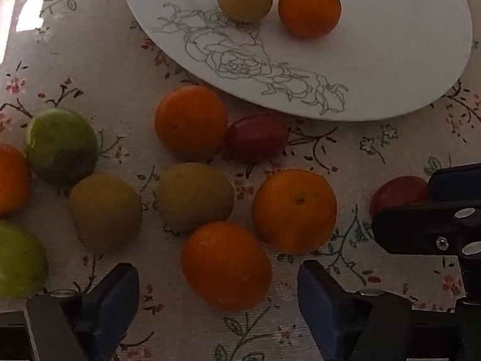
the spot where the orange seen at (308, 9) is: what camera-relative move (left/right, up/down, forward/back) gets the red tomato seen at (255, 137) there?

28 millimetres right, then 63 millimetres up, then 24 millimetres forward.

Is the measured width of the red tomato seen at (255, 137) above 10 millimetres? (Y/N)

Y.

